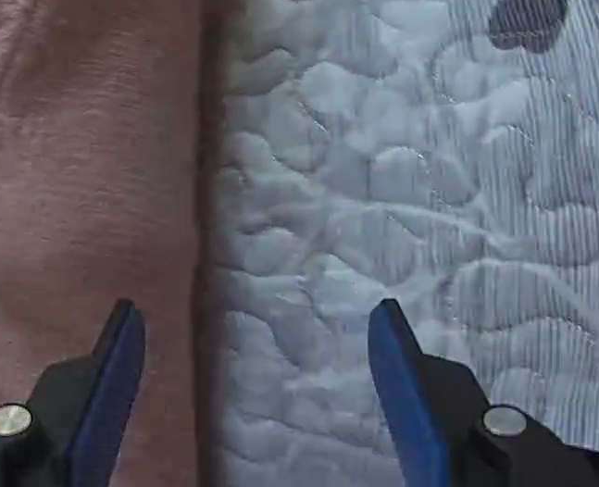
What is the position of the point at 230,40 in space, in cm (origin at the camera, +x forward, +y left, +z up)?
(20.3, 2.5, 7.6)

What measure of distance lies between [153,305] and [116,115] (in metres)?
0.06

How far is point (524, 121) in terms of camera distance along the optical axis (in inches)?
5.57

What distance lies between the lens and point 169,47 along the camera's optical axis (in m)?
0.19

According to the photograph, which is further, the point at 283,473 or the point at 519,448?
the point at 283,473

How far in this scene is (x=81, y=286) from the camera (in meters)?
0.17

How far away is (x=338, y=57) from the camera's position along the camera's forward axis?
17.7 centimetres

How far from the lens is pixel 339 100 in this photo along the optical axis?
17.6cm

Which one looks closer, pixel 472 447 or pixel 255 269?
pixel 472 447

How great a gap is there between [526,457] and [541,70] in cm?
10.6

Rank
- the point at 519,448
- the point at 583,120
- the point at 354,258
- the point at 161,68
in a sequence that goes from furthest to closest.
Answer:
the point at 161,68
the point at 354,258
the point at 583,120
the point at 519,448

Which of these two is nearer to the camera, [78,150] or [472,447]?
[472,447]

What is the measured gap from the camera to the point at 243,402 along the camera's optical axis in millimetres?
181

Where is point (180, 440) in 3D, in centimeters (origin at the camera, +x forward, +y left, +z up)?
(17.6, 3.8, -6.5)

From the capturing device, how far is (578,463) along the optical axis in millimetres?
78

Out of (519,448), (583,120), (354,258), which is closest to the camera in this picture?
(519,448)

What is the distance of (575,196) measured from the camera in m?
0.13

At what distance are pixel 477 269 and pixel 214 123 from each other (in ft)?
0.36

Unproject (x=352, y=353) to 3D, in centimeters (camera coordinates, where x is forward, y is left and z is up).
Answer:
(16.3, -1.5, -3.2)

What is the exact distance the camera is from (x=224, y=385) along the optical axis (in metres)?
0.19

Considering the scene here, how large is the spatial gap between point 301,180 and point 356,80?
0.04 m

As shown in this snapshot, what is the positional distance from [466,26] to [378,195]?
57mm

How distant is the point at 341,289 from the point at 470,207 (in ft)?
0.14
